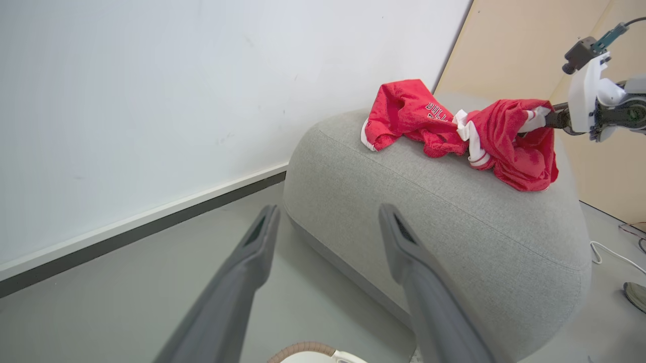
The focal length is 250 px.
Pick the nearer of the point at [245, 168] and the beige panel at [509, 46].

point at [245, 168]

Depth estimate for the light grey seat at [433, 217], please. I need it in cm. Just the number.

38.4

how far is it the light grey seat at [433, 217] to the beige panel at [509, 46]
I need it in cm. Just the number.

148.3

